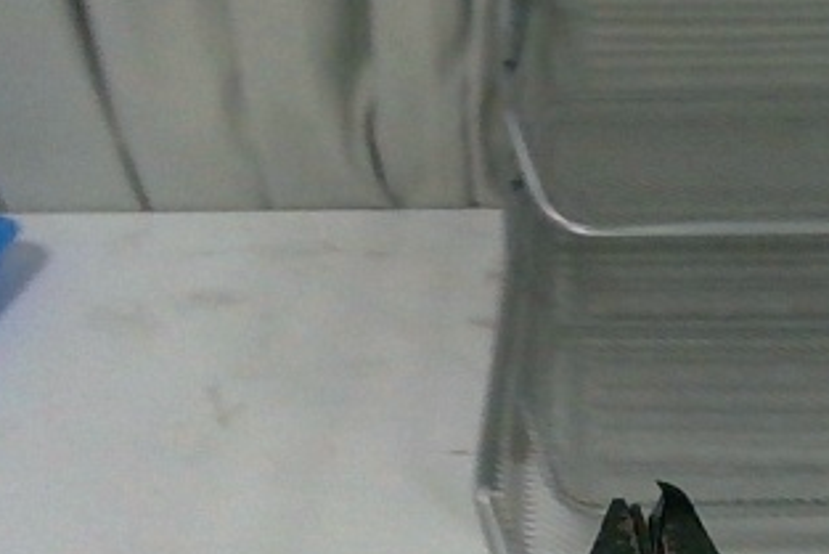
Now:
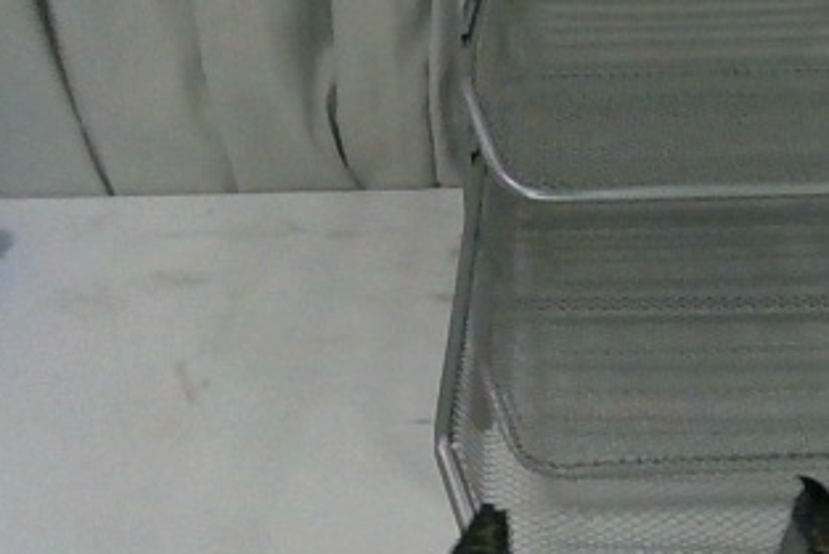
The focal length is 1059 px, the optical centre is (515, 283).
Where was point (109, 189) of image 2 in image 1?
[146, 205]
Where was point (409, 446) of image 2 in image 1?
[445, 478]
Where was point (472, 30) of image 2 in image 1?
[516, 57]
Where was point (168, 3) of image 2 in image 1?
[207, 20]
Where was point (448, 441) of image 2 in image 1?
[489, 492]
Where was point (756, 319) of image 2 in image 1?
[800, 351]
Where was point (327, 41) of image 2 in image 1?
[366, 59]
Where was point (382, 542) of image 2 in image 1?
out of view
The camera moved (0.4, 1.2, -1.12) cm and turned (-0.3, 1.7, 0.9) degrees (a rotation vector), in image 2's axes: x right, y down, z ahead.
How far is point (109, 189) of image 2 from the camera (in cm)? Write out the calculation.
Same point in image 1: (146, 205)
Lens distortion: small
Corrected for the turn = (146, 205) rotated by (0.3, -1.7, -0.9) degrees = (109, 205)
Disparity in y = 205 - 189 = 16 px
Pixels from centre = 205 - 283 = -78 px
Depth = (focal length × move down - pixels from centre × move ahead) / disparity = (1059 × 1.2 - (-78) × (-1.12)) / 16 = (1270.8 - 87.36) / 16 = 1183.44 / 16 = 74.0 cm
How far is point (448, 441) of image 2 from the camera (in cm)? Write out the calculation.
Same point in image 1: (489, 492)
Lens distortion: small
Corrected for the turn = (489, 492) rotated by (0.3, -1.7, -0.9) degrees = (461, 487)
Disparity in y = 487 - 441 = 46 px
Pixels from centre = 487 - 283 = 204 px
Depth = (focal length × move down - pixels from centre × move ahead) / disparity = (1059 × 1.2 - 204 × (-1.12)) / 46 = (1270.8 - (-228.48)) / 46 = 1499.28 / 46 = 32.6 cm
